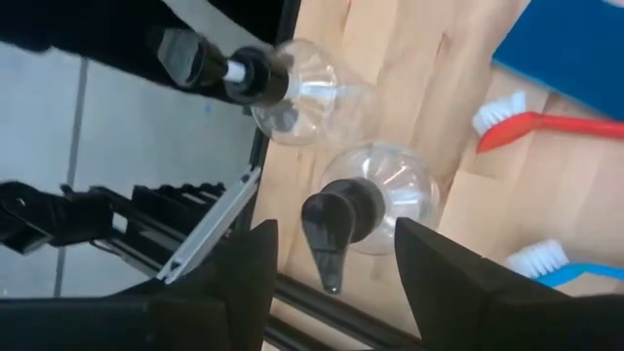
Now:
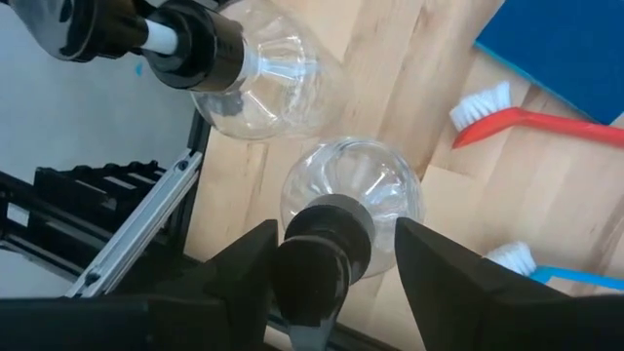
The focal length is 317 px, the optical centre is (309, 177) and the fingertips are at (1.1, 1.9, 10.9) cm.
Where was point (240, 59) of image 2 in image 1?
[285, 84]
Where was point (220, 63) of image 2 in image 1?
[271, 86]
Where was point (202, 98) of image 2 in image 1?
[260, 115]
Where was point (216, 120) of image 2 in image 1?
[272, 130]
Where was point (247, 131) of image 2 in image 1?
[295, 139]
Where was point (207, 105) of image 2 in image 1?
[264, 119]
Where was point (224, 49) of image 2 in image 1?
[275, 77]
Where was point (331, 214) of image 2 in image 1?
[351, 182]
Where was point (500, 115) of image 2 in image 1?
[516, 119]
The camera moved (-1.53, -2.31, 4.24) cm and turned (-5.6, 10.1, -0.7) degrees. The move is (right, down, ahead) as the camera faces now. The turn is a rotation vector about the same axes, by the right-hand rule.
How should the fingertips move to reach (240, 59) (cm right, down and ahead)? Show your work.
Match in image 1: (285, 84)
Lens distortion: small
Without the rotation = (285, 84) rotated by (5.6, -10.1, 0.7) degrees = (227, 45)
Disparity in y = 45 − 59 = -14 px
Pixels from centre = 45 − 177 = -132 px
Depth = (focal length × move down − pixels from centre × move ahead) ÷ disparity = (317 × (-2.31) − (-132) × 4.24) ÷ (-14) = (-732.27 − (-559.68)) ÷ (-14) = -172.59 ÷ (-14) = 12.3 cm
Right of the camera = (x − centre x) × depth ÷ focal length = (240 − 309) × 12.3 ÷ 317 = -2.7 cm
Down from the camera = (y − centre y) × depth ÷ focal length = (59 − 177) × 12.3 ÷ 317 = -4.6 cm
Offset = (right, down, depth) − fingertips = (-2.7, -4.6, 12.3) − (1.1, 1.9, 10.9) = (-3.8, -6.5, 1.4) cm
Between the fingers? no
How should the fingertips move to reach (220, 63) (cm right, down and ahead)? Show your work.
Match in image 1: (271, 86)
Lens distortion: small
Without the rotation = (271, 86) rotated by (5.6, -10.1, 0.7) degrees = (211, 46)
Disparity in y = 46 − 63 = -17 px
Pixels from centre = 46 − 177 = -131 px
Depth = (focal length × move down − pixels from centre × move ahead) ÷ disparity = (317 × (-2.31) − (-131) × 4.24) ÷ (-17) = (-732.27 − (-555.44)) ÷ (-17) = -176.83 ÷ (-17) = 10.4 cm
Right of the camera = (x − centre x) × depth ÷ focal length = (220 − 309) × 10.4 ÷ 317 = -2.9 cm
Down from the camera = (y − centre y) × depth ÷ focal length = (63 − 177) × 10.4 ÷ 317 = -3.7 cm
Offset = (right, down, depth) − fingertips = (-2.9, -3.7, 10.4) − (1.1, 1.9, 10.9) = (-4.0, -5.6, -0.5) cm
Between the fingers? no
